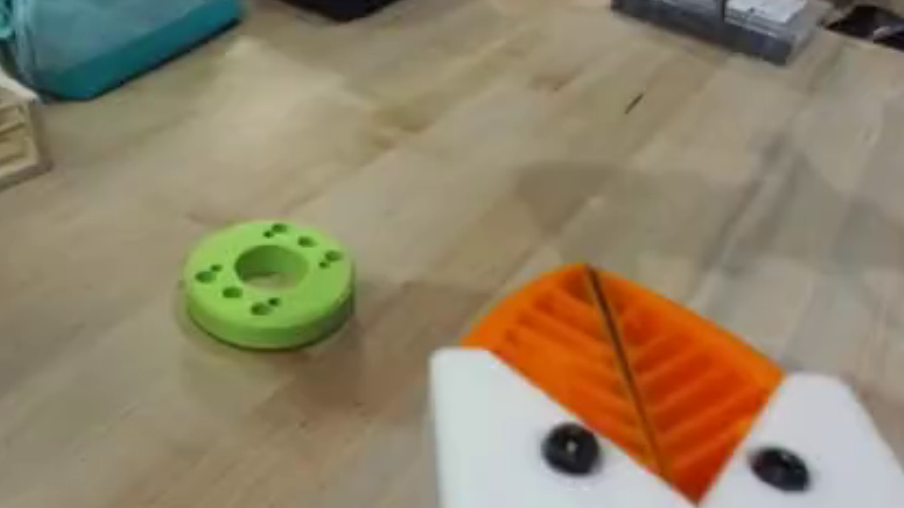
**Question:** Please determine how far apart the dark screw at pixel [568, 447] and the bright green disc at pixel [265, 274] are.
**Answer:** Roughly 34.0 centimeters in a straight line.

